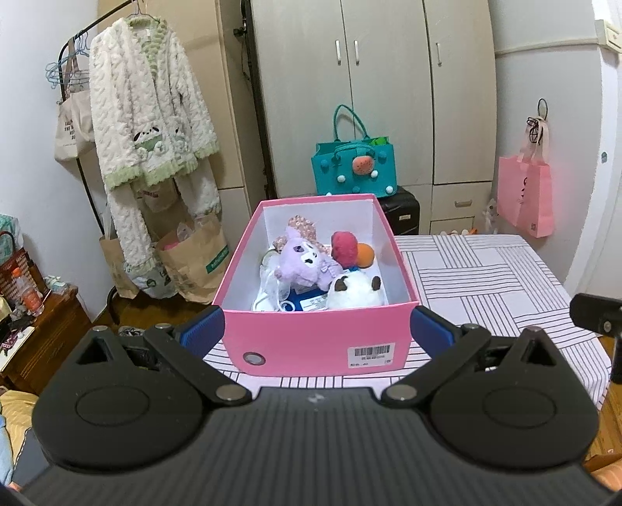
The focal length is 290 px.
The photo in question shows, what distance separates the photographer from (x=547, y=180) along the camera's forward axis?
0.728 m

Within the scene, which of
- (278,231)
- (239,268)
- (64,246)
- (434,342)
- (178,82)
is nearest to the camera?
(434,342)

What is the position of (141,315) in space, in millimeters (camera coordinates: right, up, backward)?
(-919, -400, -1319)

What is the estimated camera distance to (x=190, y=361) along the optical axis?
7.0 centimetres

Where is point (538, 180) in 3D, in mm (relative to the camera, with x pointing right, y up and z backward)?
(764, 205, -752)

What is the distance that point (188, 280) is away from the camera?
110.2 cm

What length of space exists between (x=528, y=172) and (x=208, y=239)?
1.299 m

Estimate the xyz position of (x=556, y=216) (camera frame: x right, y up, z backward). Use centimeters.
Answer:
(84.2, 8.3, -74.1)

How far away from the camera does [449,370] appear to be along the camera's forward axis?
6.4 cm

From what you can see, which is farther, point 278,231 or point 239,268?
point 278,231

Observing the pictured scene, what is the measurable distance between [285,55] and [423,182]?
0.787 m

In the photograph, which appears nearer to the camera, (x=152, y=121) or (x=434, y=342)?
(x=434, y=342)

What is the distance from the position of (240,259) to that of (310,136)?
85.5 cm

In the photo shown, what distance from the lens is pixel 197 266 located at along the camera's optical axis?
1.108m

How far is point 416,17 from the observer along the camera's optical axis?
2.788 ft

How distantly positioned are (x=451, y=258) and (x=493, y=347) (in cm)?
44.6

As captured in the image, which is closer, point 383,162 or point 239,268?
point 239,268

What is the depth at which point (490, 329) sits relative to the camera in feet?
1.065

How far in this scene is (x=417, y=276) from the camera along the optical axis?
448mm

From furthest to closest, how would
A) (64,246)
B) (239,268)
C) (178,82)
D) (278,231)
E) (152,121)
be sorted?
(64,246)
(178,82)
(152,121)
(278,231)
(239,268)

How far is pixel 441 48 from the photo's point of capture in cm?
91.0

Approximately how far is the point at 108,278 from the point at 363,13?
1718mm

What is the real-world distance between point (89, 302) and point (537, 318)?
1671 mm
